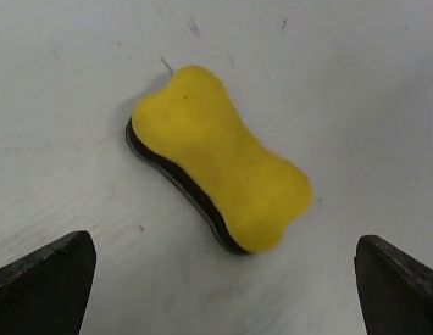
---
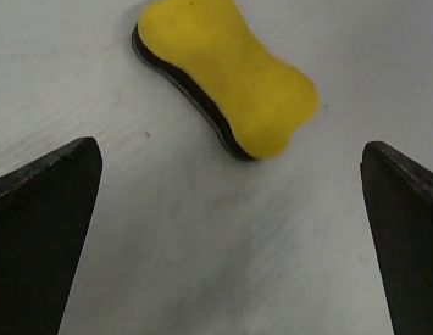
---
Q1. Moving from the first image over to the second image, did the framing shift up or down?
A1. down

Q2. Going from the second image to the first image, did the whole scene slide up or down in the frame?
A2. down

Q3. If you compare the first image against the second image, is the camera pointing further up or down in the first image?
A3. up

